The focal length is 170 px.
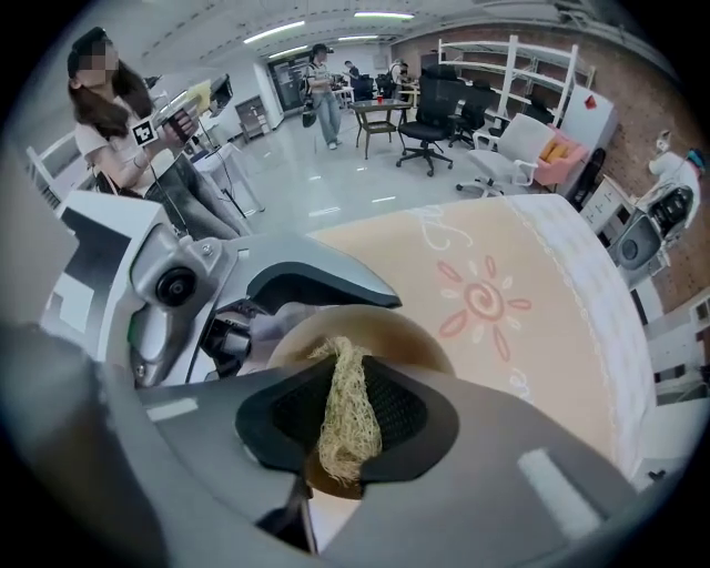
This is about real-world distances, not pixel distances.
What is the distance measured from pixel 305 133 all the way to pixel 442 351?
4634mm

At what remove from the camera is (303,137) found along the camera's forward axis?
9.696 feet

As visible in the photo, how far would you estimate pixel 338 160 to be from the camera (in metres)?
2.038

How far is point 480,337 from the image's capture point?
0.420 ft

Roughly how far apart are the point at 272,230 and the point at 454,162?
230.6 cm

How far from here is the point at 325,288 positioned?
11.0cm

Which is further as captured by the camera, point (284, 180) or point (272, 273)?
point (284, 180)

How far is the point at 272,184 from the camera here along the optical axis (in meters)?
1.994

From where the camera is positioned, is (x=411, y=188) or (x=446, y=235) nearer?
(x=446, y=235)

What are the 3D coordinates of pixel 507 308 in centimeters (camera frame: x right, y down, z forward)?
(15.9, 3.2, 13.5)

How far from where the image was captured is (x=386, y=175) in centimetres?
167.3

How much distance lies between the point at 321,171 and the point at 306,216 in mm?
905

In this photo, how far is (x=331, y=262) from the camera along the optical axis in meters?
0.102

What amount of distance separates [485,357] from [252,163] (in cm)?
405.0

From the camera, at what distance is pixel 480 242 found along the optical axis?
7.02 inches

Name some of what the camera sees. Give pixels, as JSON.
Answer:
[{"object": "straw-coloured fibre scrubber", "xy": [345, 427]}, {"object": "bowl", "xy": [389, 331]}]

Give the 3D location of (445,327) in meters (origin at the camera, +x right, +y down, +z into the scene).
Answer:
(0.084, 0.046, 0.139)
